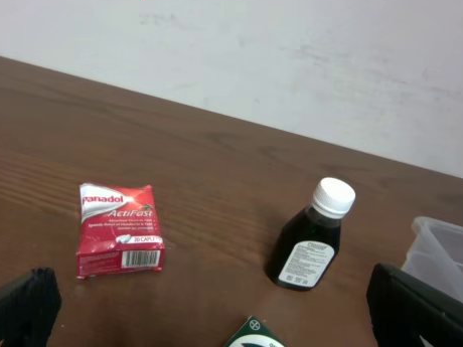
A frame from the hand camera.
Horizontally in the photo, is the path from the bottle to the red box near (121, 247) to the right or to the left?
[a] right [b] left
[b] left
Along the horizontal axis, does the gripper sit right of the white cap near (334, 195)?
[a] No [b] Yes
[a] No
